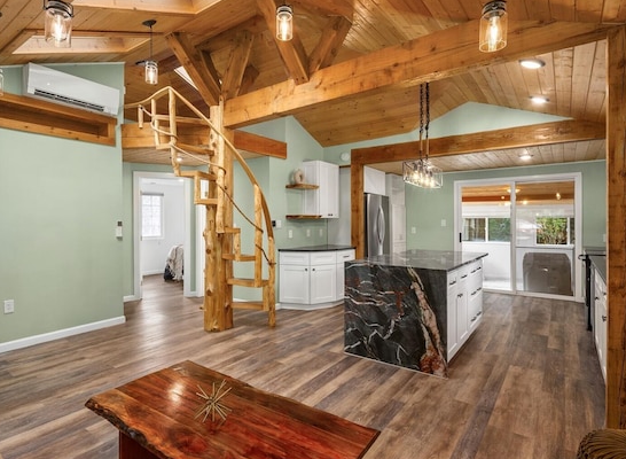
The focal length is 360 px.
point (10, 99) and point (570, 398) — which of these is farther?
point (10, 99)

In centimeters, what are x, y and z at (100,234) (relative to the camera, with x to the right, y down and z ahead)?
(-263, 7, 429)

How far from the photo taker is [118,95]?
431cm

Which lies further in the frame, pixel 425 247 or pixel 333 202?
pixel 425 247

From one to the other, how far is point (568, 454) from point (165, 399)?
2.21m

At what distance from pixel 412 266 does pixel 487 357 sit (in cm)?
126

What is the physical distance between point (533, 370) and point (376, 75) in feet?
9.72

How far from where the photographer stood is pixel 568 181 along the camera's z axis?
649cm

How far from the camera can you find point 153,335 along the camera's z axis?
4.06 meters

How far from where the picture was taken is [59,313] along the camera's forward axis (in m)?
3.88

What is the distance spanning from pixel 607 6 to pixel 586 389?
2646mm

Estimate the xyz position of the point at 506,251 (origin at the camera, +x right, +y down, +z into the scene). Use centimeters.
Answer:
(360, 43, 694)

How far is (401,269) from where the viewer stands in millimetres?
3343

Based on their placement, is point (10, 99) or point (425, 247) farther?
point (425, 247)

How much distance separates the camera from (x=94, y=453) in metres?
1.92

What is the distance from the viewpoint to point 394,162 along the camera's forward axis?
6229 mm

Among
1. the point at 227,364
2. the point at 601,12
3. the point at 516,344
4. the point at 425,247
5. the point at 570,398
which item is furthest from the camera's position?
the point at 425,247

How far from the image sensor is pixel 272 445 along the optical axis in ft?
4.26

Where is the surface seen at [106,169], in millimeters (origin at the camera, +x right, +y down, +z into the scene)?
(-2583, -746, 4369)

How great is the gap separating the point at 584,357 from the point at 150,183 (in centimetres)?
889

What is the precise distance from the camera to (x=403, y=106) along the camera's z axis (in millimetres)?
5474

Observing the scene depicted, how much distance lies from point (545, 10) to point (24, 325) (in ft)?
17.1

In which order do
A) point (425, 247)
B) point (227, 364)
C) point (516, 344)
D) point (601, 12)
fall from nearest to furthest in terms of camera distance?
1. point (601, 12)
2. point (227, 364)
3. point (516, 344)
4. point (425, 247)
